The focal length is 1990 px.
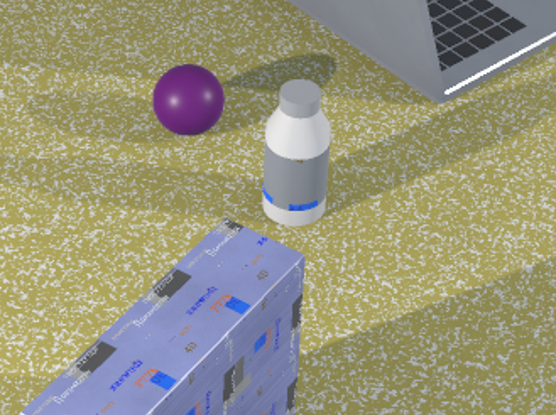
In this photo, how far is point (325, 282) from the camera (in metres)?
1.456

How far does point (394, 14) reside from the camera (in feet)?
5.130

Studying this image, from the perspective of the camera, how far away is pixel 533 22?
168.8 centimetres

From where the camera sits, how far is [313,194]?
1485 mm

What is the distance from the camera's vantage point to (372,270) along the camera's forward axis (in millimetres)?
1468

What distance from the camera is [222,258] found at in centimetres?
124.2

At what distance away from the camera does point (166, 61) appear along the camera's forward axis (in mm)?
1647

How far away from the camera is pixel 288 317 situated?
126.6cm

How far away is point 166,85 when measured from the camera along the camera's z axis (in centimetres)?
154.3
